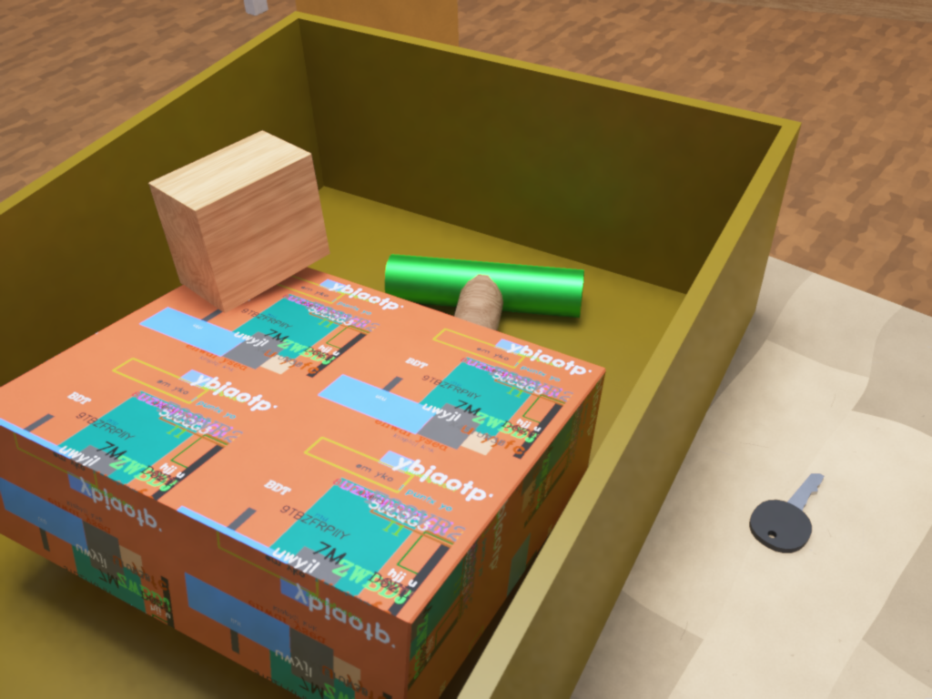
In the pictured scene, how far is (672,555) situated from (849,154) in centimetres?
192.5

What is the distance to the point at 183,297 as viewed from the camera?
0.433 meters

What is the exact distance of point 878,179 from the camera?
202.2 cm

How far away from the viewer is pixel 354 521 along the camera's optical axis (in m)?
0.317

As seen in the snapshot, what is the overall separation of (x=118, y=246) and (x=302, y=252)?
4.27 inches

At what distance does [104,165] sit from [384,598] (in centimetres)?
27.9

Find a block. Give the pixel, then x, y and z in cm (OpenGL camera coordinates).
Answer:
[242, 218], at (-9.8, 5.7, -40.8)

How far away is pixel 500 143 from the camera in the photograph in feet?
1.763

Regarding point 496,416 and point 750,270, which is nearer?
point 496,416

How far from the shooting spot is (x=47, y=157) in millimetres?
2176

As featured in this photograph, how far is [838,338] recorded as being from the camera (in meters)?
0.515

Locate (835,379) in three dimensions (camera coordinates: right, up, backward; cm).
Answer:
(19.4, -1.6, -49.1)

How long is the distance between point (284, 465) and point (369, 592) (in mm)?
68

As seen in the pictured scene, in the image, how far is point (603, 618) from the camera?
0.382 meters

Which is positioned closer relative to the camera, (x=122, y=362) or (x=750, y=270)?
(x=122, y=362)

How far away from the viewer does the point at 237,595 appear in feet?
1.055

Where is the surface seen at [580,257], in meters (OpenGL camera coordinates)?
(0.069, 0.055, -0.562)

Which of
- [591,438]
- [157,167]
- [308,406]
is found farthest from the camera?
[157,167]
